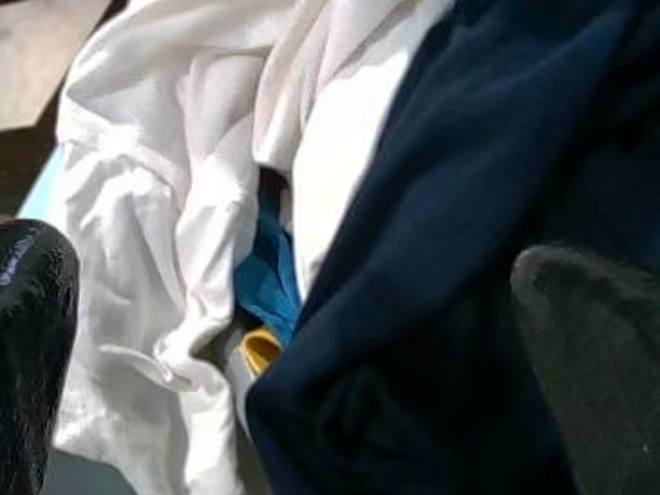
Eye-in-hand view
Could you tell me how far apart the surface at (35,141) and the surface at (619,0) really are? (in meters)
Answer: around 0.669 meters
What distance is the surface at (279,452) from the camera at? (in meters)
Answer: around 0.176 meters
The surface at (339,183) is how far from the surface at (188,268)? (in meters)
Answer: around 0.072 meters
What's the depth to the surface at (35,141)? (in meters)
Answer: around 0.733 meters
How far away does the surface at (619,0) sit from the point where this was shot? (in meters)
Answer: around 0.183 meters
